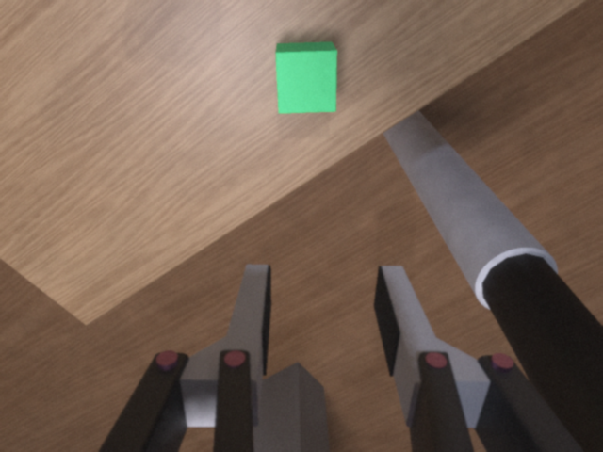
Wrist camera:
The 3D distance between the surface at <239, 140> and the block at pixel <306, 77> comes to 103 mm.
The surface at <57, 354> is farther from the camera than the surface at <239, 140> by 971 mm.
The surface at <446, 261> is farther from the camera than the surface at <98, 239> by 781 mm.
